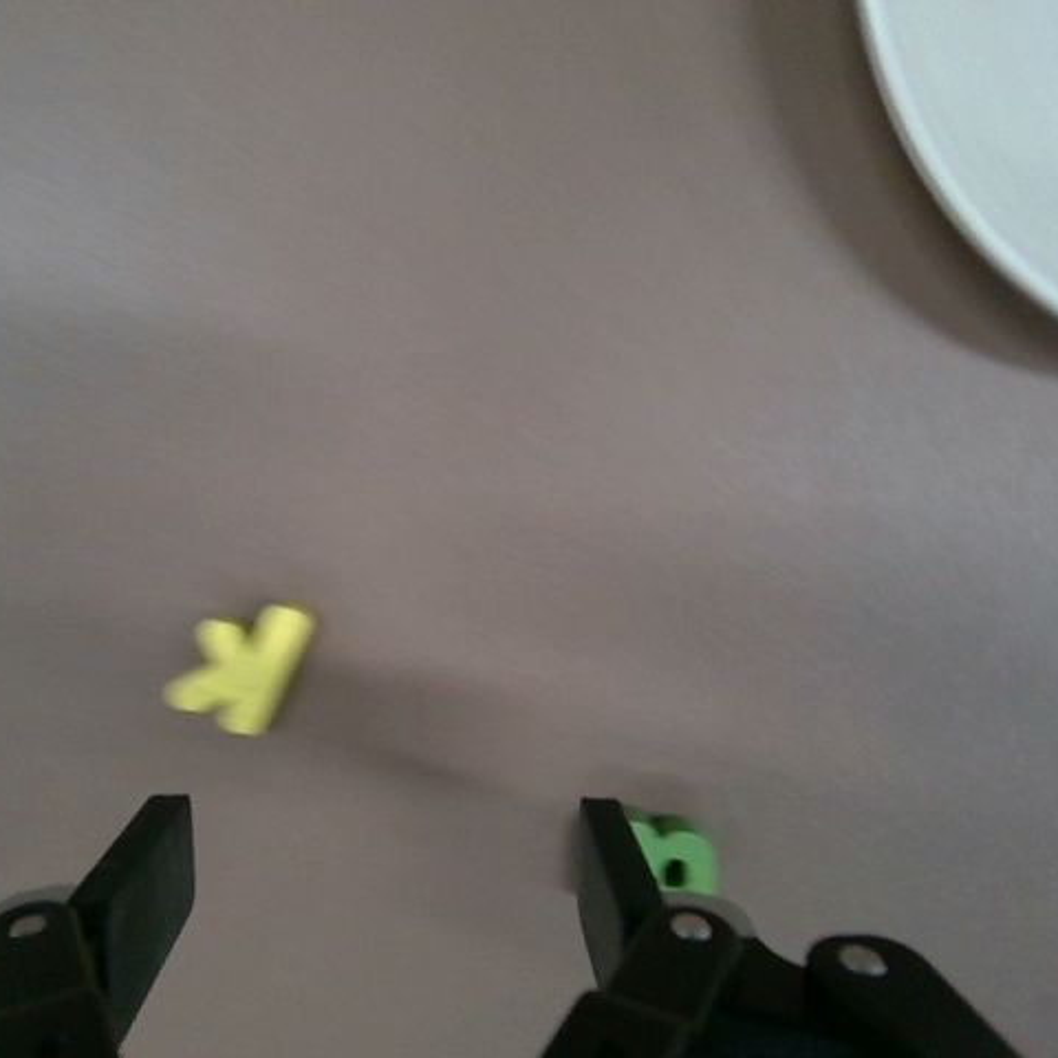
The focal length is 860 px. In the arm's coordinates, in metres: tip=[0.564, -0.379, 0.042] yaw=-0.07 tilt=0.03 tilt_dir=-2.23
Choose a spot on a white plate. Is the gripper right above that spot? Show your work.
White plate: pixel (1010, 93)
Spot straight below the gripper: (398, 769)
Gap right in the image ≈ 0.132 m
Gap up in the image ≈ 0.150 m
Image right, in the arm's axes = (cos(yaw), sin(yaw)) = (cos(-0.07), sin(-0.07)) = (0.998, -0.070)
Image up, in the arm's axes = (-sin(yaw), cos(yaw)) = (0.070, 0.998)
Move = gap right × image right + gap up × image up = 0.132 × (0.998, -0.070) + 0.150 × (0.070, 0.998) = (0.142, 0.140) m
Goal = tip + move = (0.564, -0.379) + (0.142, 0.140) = (0.706, -0.239) m
Distance to move = √(0.142² + 0.140²) = 0.199 m
Lined up (within 0.02 m)? 0.199 ≥ 0.02, so no
